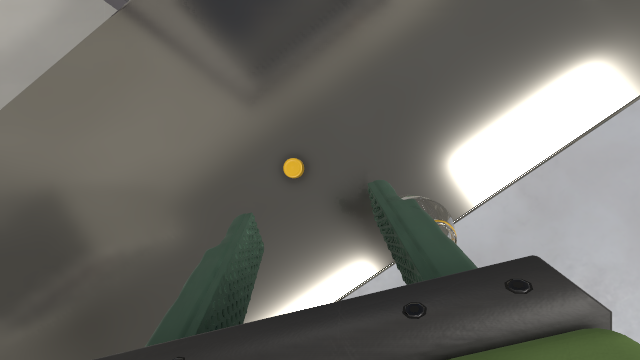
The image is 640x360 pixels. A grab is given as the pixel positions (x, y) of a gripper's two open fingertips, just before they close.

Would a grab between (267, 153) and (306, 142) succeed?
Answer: No

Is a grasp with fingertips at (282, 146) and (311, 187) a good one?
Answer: Yes

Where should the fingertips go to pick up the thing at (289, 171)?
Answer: [[290, 184], [298, 152]]

